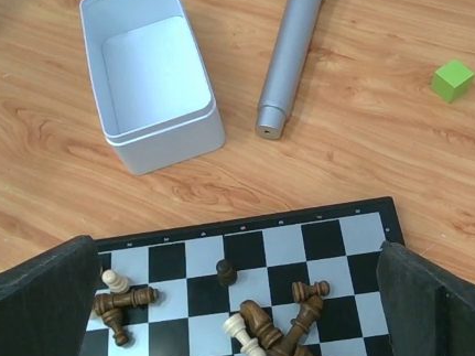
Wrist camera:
Input: Left/right offset of the pale pawn located at (x=235, y=330) with respect to the end effector in centimeters?
Output: 1 cm to the left
Input: Is the board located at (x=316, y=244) left or right of the robot hand?
Output: right
Input: how much further does the gripper need to advance to be level with the pale pawn located at (x=235, y=330)
Measure in centimeters.
Output: 6 cm
Input: Along the direction of approach, how far does the board lie ahead of the tips in centimeters?
Output: 13 cm
